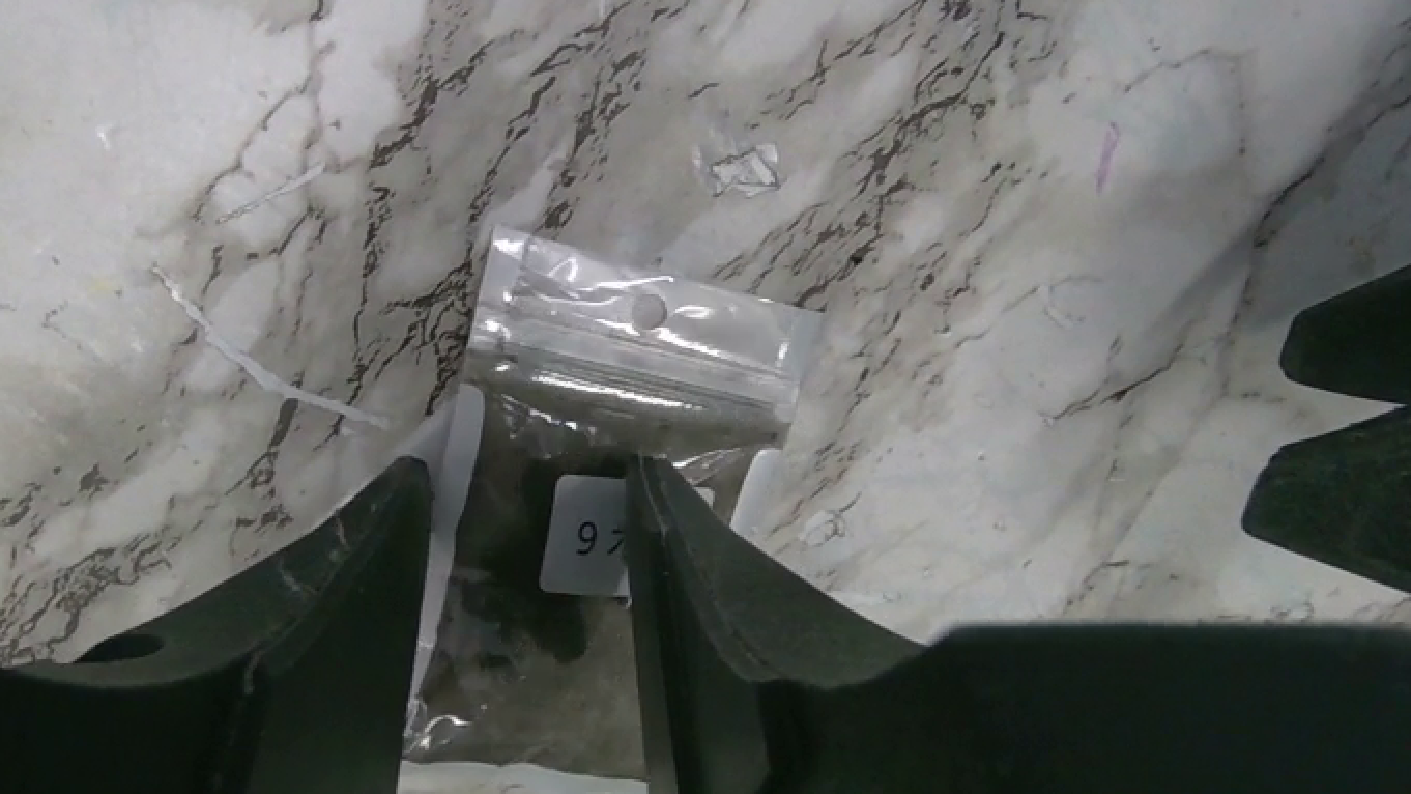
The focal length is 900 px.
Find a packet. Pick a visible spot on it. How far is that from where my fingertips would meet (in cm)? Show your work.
Where the fingertips would meet: at (531, 477), depth ≈ 14.9 cm
Packet: at (624, 361), depth ≈ 14.8 cm
Forward = object depth - fingertip depth = 14.8 - 14.9 = -0.1 cm
Right of the fingertips ≈ 1.5 cm
Down from the fingertips ≈ -1.9 cm
Total distance = √(forward² + right² + down²) = √((-0.1)² + 1.5² + (-1.9)²) = 2.4 cm
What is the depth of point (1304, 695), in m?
0.033
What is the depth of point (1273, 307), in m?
0.171
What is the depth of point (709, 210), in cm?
14.7
